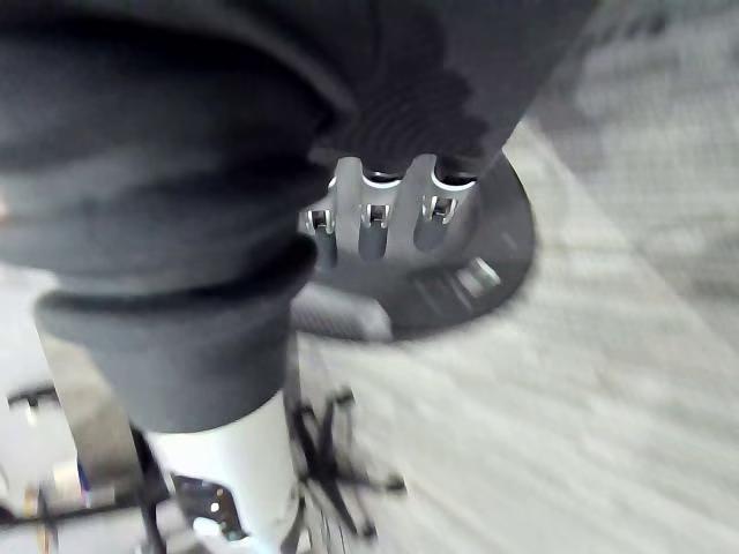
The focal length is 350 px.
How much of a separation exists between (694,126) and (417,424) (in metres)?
0.881

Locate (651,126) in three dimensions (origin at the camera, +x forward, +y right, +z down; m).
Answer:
(0.497, 0.418, -0.237)

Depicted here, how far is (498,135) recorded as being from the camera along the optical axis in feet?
0.266

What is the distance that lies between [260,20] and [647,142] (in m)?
0.662

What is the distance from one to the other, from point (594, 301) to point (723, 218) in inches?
7.87

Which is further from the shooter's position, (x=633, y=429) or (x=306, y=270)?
(x=633, y=429)

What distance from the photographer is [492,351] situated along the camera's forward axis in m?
0.782

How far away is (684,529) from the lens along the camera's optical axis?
0.533 metres

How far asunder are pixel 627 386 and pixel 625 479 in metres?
0.170

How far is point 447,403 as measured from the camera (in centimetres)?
92.1

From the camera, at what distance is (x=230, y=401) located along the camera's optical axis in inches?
2.86

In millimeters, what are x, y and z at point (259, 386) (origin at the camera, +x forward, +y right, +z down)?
(75, -22, 20)

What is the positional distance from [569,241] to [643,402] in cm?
28.4

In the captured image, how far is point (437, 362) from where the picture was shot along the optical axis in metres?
0.929

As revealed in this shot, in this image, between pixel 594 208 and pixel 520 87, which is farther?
pixel 594 208

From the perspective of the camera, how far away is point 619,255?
1.826 feet

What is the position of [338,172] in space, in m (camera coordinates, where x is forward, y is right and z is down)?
(0.172, -0.011, -0.059)

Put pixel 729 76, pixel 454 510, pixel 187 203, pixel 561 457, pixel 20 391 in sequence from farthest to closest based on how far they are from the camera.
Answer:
pixel 20 391 → pixel 454 510 → pixel 561 457 → pixel 729 76 → pixel 187 203

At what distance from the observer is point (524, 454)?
756 mm

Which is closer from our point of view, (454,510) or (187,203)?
(187,203)

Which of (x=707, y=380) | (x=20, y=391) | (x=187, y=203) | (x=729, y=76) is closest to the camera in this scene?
(x=187, y=203)

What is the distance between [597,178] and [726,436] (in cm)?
41.7

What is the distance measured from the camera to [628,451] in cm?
58.7
